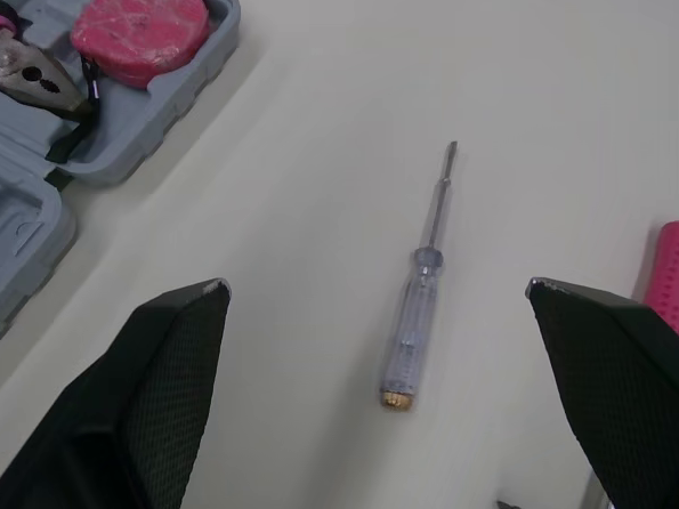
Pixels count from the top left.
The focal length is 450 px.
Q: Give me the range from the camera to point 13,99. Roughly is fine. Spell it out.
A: nineteen centimetres
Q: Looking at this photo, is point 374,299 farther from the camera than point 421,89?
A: no
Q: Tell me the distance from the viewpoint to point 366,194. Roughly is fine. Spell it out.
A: twenty-one centimetres
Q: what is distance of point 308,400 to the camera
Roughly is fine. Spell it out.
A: eighteen centimetres
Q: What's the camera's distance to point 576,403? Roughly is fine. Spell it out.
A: eight centimetres
